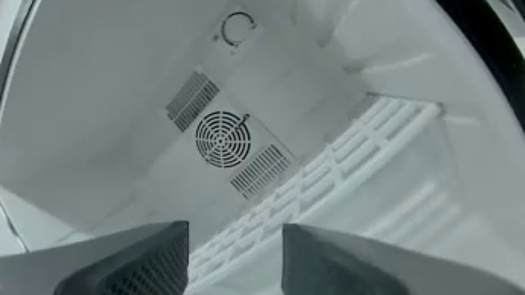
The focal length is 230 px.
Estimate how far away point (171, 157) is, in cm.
36.1
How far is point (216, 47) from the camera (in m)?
0.311
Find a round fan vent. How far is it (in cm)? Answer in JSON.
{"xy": [221, 133], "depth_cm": 32.4}
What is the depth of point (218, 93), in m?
0.321
